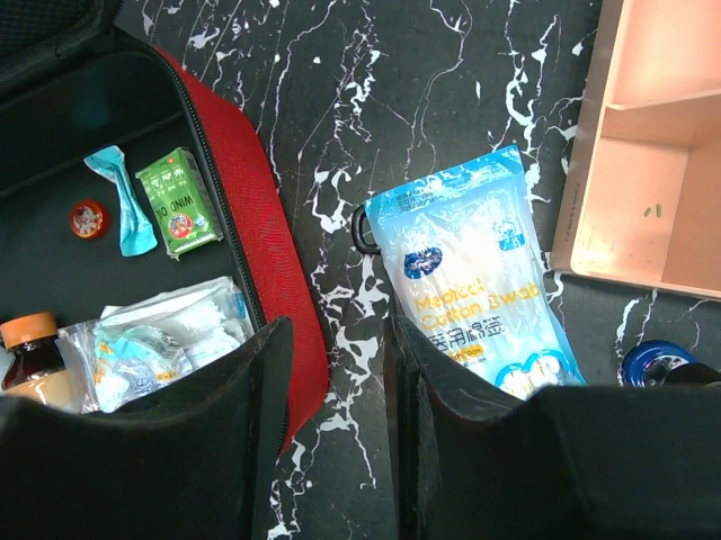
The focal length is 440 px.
Q1. Should you shift left or right to be lined up with the packet at <454, 235>?
A1. right

Q2. Should you shift left or right to be lined up with the lid at <34, 326>?
A2. left

Q3. How far forward along the approach axis does the packet at <454, 235> sit relative to the gripper's fingertips? Round it.
A3. 10 centimetres

Q4. What's the distance from my viewpoint to the lid at <34, 326>? Round it.
A4. 27 centimetres

